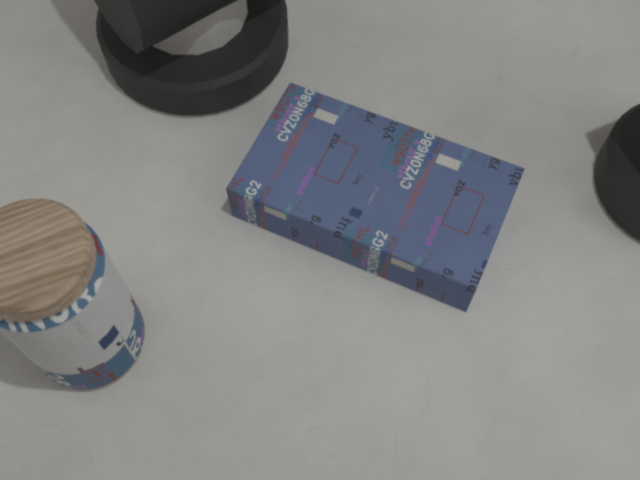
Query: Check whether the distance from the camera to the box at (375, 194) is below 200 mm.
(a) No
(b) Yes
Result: a
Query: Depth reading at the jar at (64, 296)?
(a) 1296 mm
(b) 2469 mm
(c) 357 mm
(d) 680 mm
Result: c
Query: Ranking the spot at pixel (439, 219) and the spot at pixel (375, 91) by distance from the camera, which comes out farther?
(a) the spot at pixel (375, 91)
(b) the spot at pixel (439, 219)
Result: a
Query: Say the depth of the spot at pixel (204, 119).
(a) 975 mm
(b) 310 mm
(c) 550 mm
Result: c
